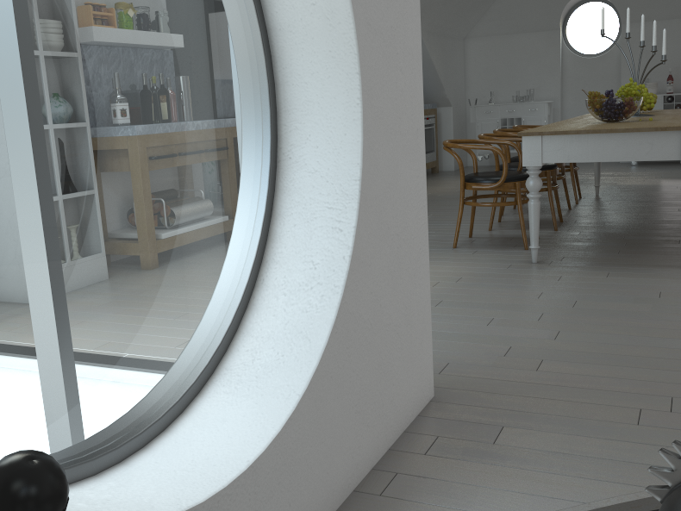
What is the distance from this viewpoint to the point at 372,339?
2137 mm

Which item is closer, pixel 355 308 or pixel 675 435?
pixel 355 308

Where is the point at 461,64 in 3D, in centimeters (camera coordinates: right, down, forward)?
(177, -280, 1118)

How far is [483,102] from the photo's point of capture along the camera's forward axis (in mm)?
11351

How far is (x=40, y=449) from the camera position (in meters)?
17.2

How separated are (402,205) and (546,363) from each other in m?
1.02

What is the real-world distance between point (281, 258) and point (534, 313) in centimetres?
190

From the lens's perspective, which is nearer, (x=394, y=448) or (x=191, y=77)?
(x=394, y=448)

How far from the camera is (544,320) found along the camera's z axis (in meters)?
3.47

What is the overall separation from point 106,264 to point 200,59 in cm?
1038

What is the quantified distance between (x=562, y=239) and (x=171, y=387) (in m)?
13.5

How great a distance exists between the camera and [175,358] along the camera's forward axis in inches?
1335

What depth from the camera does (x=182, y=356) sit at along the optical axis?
57.5 feet

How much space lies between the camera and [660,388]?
262 centimetres

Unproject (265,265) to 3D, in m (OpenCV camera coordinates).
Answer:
(-0.20, 0.03, 2.07)

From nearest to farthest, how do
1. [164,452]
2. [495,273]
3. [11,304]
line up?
[164,452] → [495,273] → [11,304]

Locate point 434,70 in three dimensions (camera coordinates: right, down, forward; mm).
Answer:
(1252, -2458, 10148)

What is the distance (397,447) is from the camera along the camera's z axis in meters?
2.28

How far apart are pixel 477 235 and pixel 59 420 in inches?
555

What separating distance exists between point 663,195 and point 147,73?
31259mm

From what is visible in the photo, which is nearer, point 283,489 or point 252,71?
point 283,489

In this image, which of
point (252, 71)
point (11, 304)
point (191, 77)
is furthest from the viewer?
point (191, 77)

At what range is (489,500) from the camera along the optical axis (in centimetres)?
196
